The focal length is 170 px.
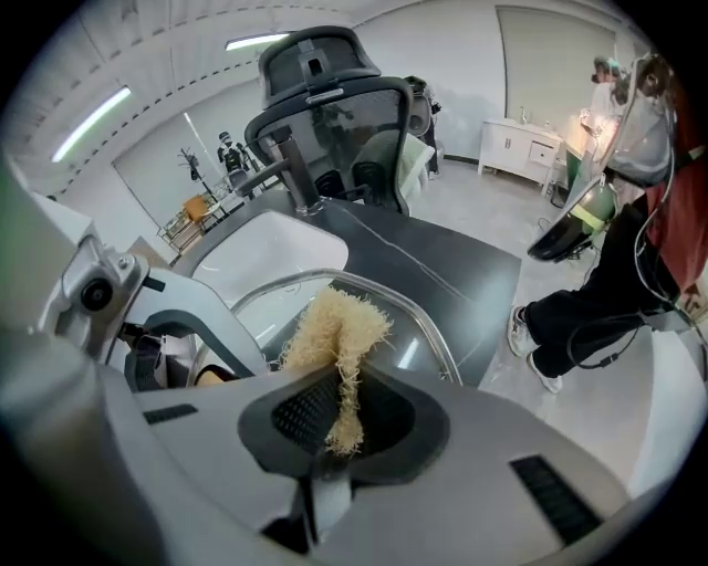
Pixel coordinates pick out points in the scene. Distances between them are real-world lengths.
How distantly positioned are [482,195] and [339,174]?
182.8 centimetres

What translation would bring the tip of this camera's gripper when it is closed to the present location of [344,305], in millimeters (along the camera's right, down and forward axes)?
(1, -34, 10)

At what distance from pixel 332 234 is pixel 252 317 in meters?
0.18

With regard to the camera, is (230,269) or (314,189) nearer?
(314,189)

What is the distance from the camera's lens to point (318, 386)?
0.08 metres

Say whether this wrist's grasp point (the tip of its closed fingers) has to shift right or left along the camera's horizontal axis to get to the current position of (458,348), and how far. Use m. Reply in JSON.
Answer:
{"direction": "right", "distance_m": 0.100}

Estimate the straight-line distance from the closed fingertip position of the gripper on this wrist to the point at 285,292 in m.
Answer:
0.14

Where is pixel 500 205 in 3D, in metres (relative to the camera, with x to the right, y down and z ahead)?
(1.538, -0.774, 1.323)

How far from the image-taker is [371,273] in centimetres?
20.5

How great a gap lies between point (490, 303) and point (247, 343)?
0.703 feet

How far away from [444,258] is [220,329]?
228mm

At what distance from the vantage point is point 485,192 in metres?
1.49

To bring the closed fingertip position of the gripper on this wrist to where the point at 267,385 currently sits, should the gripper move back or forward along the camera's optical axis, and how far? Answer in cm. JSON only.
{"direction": "back", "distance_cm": 4.4}

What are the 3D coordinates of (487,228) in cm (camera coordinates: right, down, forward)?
(116.3, -44.1, 118.9)

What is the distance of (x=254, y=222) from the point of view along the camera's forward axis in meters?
0.45

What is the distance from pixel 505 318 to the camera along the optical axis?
0.13m

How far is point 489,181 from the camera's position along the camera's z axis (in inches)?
63.14

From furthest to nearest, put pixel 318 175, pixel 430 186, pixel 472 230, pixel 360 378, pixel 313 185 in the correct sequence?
pixel 430 186
pixel 472 230
pixel 318 175
pixel 313 185
pixel 360 378

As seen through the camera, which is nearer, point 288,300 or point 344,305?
point 344,305

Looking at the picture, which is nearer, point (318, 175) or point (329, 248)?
point (329, 248)

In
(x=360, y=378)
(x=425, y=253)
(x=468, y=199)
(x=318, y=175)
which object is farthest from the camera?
(x=468, y=199)

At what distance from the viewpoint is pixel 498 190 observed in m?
1.47

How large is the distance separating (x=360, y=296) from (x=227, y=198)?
409.5 centimetres

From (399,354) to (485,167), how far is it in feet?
9.71

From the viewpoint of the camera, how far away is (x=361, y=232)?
259 mm

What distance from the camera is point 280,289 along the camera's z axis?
0.733ft

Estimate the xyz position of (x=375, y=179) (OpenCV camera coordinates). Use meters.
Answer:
(0.087, -0.392, 0.597)
